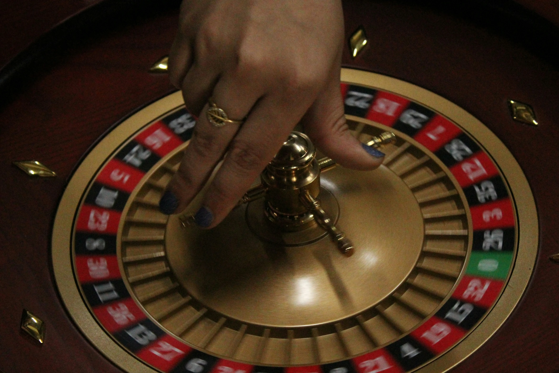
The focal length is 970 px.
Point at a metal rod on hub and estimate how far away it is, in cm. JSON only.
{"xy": [327, 223], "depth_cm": 64.0}
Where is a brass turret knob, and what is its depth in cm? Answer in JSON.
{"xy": [291, 183], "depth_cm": 64.6}
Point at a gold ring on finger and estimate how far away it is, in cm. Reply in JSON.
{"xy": [219, 116], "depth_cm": 56.7}
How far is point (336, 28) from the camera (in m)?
0.574
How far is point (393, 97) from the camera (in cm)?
74.4
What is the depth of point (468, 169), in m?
0.692
